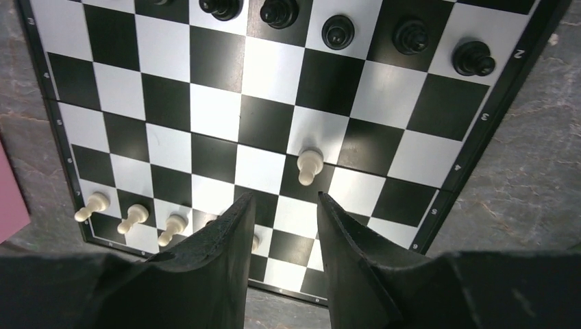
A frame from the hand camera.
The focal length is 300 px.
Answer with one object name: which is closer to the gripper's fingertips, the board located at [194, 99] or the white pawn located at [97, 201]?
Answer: the board
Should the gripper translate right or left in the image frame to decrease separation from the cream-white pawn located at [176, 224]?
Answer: left
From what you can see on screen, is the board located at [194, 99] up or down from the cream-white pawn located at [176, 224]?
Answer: up
